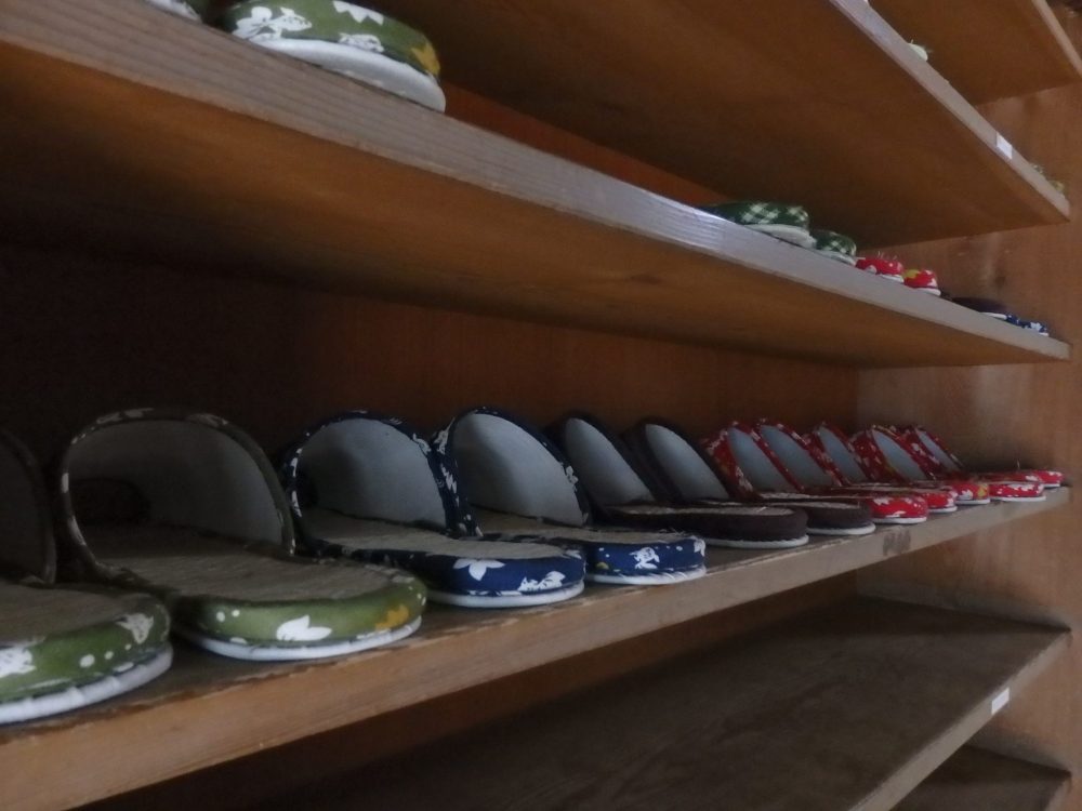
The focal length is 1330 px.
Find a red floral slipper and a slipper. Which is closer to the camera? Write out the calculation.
Red floral slipper: at (800, 477), depth ≈ 112.8 cm
Slipper: at (219, 542), depth ≈ 60.2 cm
Depths: 60.2 < 112.8
Answer: slipper
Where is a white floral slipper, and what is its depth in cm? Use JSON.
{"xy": [412, 515], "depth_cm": 69.9}
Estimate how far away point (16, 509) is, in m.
0.55
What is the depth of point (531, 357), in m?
0.91
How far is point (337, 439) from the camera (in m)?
0.71
